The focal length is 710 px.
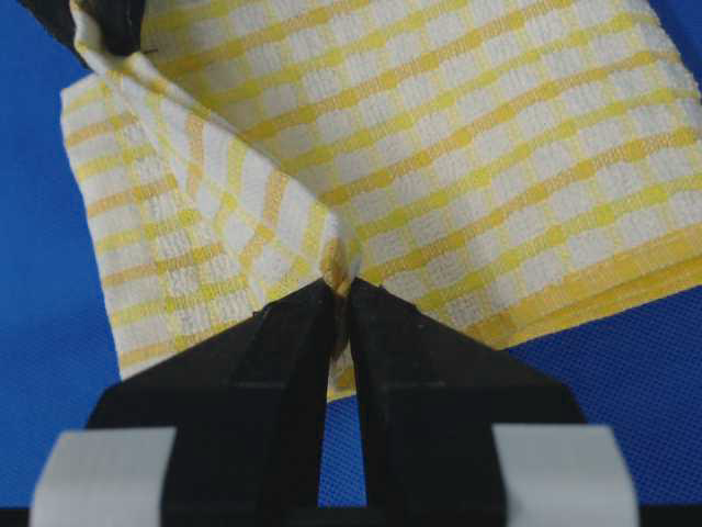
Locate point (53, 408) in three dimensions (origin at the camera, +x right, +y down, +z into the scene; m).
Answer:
(-0.095, 0.044, 0.230)

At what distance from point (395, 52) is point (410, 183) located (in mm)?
44

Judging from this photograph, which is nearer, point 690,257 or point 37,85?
point 690,257

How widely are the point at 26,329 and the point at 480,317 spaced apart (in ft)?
0.502

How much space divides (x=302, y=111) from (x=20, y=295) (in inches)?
4.63

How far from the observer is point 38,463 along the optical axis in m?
0.224

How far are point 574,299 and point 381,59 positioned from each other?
95 millimetres

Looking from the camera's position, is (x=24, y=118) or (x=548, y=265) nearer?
(x=548, y=265)

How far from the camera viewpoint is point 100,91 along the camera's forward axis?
236 millimetres

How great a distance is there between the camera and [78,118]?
0.236 m

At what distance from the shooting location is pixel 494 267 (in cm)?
20.0

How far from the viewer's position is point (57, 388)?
0.233 meters

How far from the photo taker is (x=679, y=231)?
188 mm

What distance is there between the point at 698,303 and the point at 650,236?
0.079 feet

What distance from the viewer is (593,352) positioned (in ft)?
0.648

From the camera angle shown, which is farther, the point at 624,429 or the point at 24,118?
the point at 24,118

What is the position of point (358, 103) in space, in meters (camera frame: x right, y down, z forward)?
(0.004, -0.053, 0.221)

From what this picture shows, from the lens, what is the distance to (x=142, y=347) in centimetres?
20.5

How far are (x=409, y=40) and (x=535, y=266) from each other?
83 mm

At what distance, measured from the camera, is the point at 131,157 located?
22.6cm

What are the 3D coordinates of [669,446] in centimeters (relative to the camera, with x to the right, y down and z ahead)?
(8.5, 4.5, 18.7)
